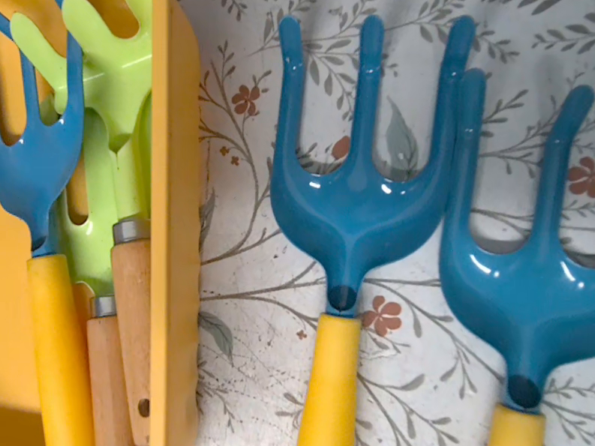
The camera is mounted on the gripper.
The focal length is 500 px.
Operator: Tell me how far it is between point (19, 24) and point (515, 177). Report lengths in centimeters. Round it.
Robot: 22 cm
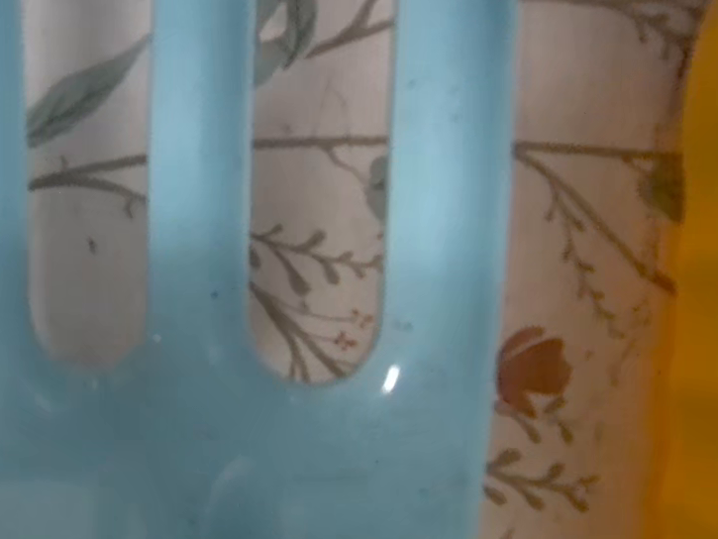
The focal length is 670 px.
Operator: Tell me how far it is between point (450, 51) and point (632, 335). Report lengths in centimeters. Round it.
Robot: 5 cm
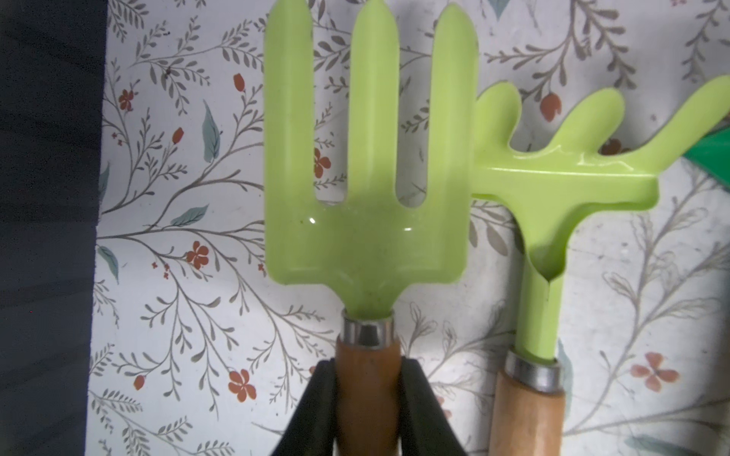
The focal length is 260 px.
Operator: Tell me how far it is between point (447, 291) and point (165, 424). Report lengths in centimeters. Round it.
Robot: 19 cm
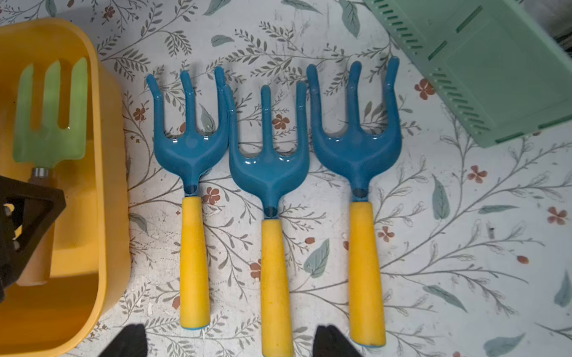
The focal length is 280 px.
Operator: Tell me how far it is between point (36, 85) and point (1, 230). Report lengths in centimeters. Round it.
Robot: 17 cm
